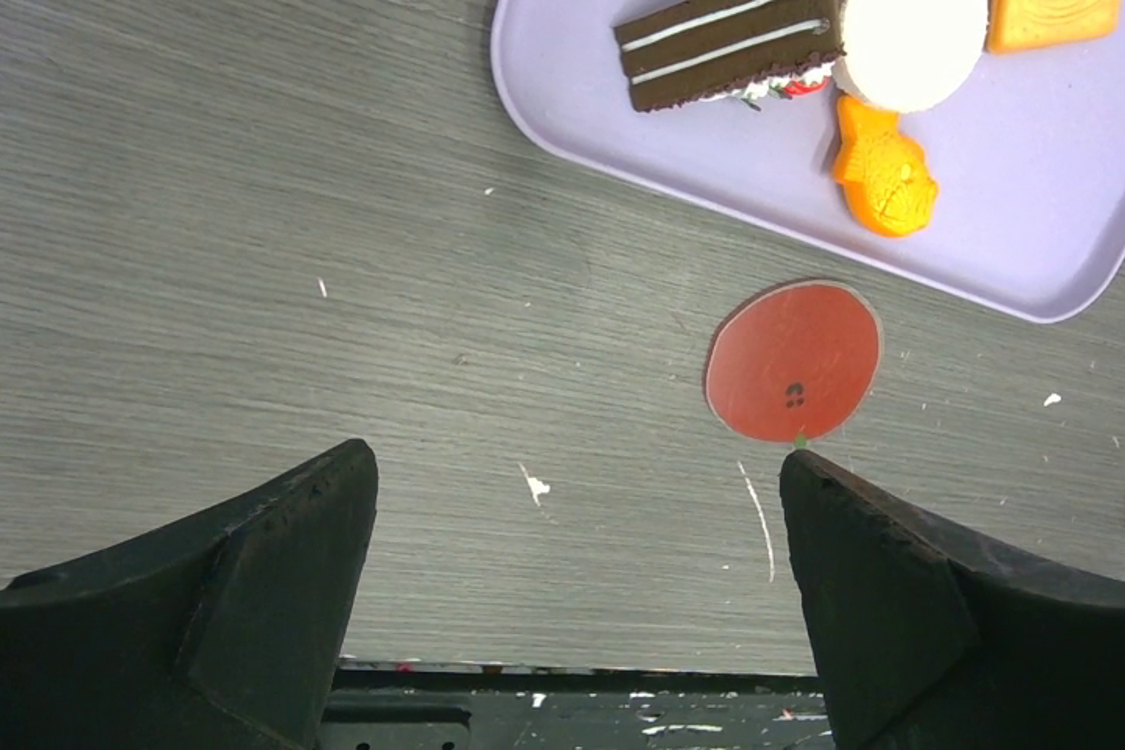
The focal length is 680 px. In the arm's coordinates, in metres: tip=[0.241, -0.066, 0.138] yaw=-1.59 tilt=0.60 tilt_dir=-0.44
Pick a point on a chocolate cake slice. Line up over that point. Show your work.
Chocolate cake slice: at (703, 47)
Going straight down, the gripper lands at: (490, 323)
Gap right in the picture ≈ 0.070 m
Gap up in the picture ≈ 0.097 m
Picture right, in the arm's axes = (cos(yaw), sin(yaw)) = (cos(-1.59), sin(-1.59)) = (-0.019, -1.000)
Picture up, in the arm's axes = (-sin(yaw), cos(yaw)) = (1.000, -0.019)
Move = gap right × picture right + gap up × picture up = 0.070 × (-0.019, -1.000) + 0.097 × (1.000, -0.019) = (0.096, -0.072) m
Target = tip + move = (0.241, -0.066) + (0.096, -0.072) = (0.337, -0.138) m
Distance to move = √(0.096² + (-0.072)²) = 0.120 m
Lined up before the move (within 0.02 m)? 0.120 ≥ 0.02, so no
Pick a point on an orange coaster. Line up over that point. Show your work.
Orange coaster: at (794, 350)
Going straight down, the gripper lands at: (490, 323)
Gap right in the picture ≈ 0.135 m
Gap up in the picture ≈ -0.021 m
Picture right, in the arm's axes = (cos(yaw), sin(yaw)) = (cos(-1.59), sin(-1.59)) = (-0.019, -1.000)
Picture up, in the arm's axes = (-sin(yaw), cos(yaw)) = (1.000, -0.019)
Move = gap right × picture right + gap up × picture up = 0.135 × (-0.019, -1.000) + (-0.021) × (1.000, -0.019) = (-0.024, -0.135) m
Target = tip + move = (0.241, -0.066) + (-0.024, -0.135) = (0.217, -0.201) m
Distance to move = √((-0.024)² + (-0.135)²) = 0.137 m
Lined up before the move (within 0.02 m)? 0.137 ≥ 0.02, so no
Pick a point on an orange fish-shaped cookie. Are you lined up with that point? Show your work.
Orange fish-shaped cookie: at (891, 191)
Going straight down, the gripper lands at: (490, 323)
Gap right in the picture ≈ 0.156 m
Gap up in the picture ≈ 0.050 m
Picture right, in the arm's axes = (cos(yaw), sin(yaw)) = (cos(-1.59), sin(-1.59)) = (-0.019, -1.000)
Picture up, in the arm's axes = (-sin(yaw), cos(yaw)) = (1.000, -0.019)
Move = gap right × picture right + gap up × picture up = 0.156 × (-0.019, -1.000) + 0.050 × (1.000, -0.019) = (0.047, -0.157) m
Target = tip + move = (0.241, -0.066) + (0.047, -0.157) = (0.288, -0.223) m
Distance to move = √(0.047² + (-0.157)²) = 0.164 m
Lined up (within 0.02 m)? 0.164 ≥ 0.02, so no
